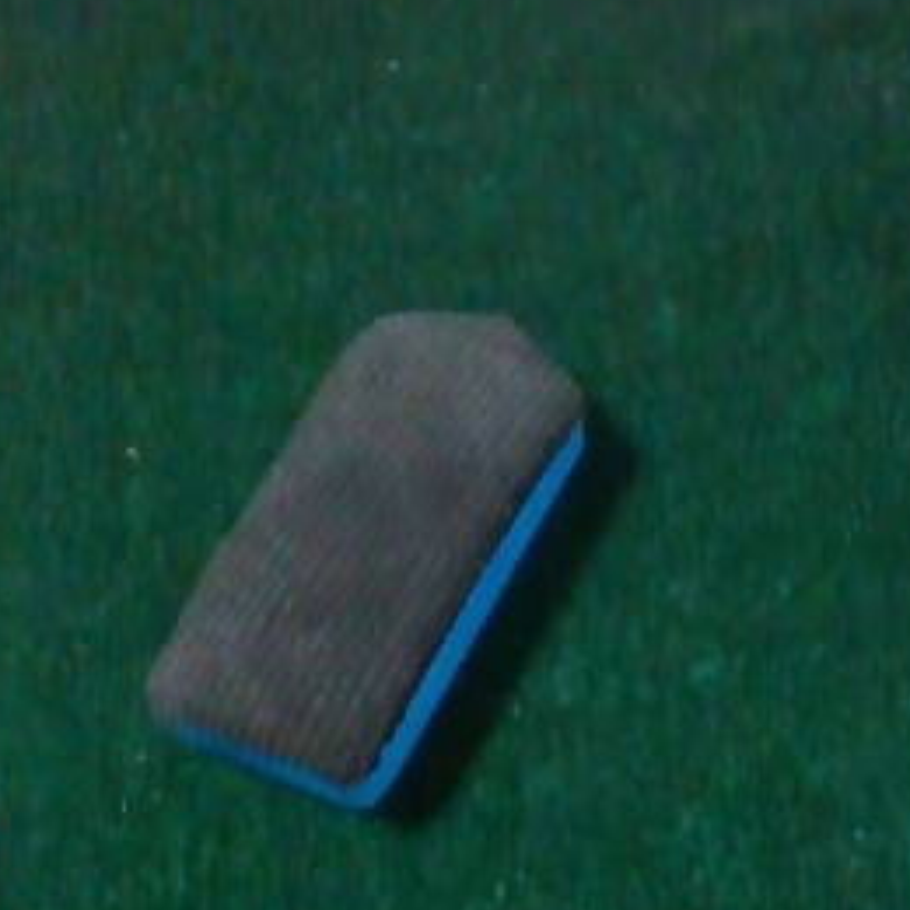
What width must the gripper clear to close on the ribbed dark felt @ (313, 628) (centimeters)? Roughly is fine. Digits only.
Answer: 5
